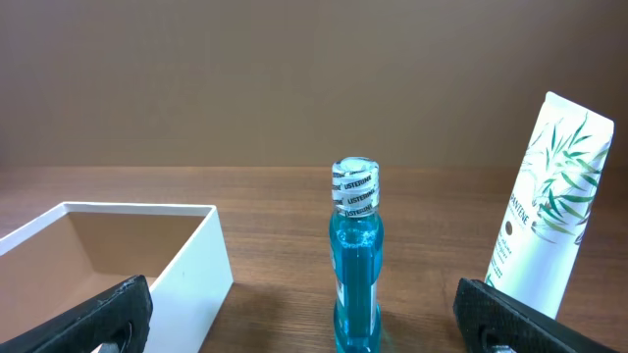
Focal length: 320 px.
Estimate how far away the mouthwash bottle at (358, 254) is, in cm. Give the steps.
Real span ≈ 3.4 cm
Opposite edges: (331, 254), (383, 254)
Span in pixels = 383 - 331 = 52 px
Depth = focal length * real span / span in pixels = 320 * 3.4 / 52 = 20.9 cm
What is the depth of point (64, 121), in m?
0.68
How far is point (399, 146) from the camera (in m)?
0.60
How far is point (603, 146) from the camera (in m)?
0.15
